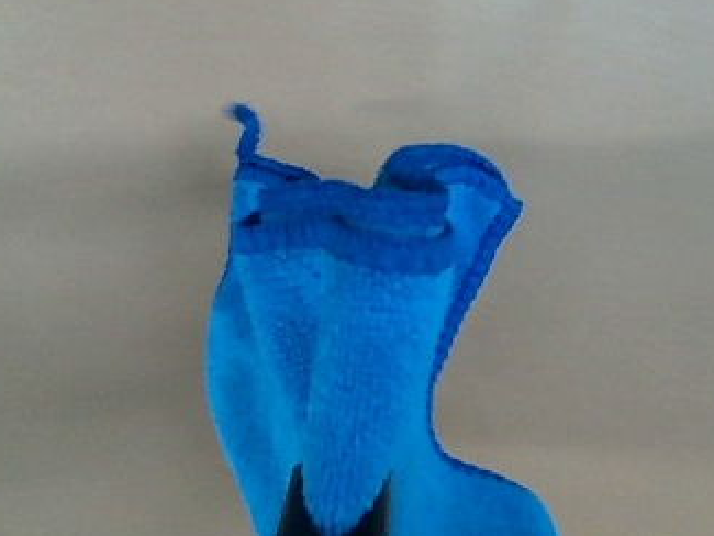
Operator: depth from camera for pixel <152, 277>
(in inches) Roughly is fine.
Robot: That's 14 inches.
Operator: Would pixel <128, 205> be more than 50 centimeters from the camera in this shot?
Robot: No
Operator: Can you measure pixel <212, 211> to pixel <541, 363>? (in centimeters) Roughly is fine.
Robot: Estimated: 15 centimeters.
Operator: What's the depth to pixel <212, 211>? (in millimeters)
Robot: 341 millimeters, roughly.
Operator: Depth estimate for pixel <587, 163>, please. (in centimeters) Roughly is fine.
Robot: Estimated at 32 centimeters.
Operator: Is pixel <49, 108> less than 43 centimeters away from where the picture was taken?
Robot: Yes
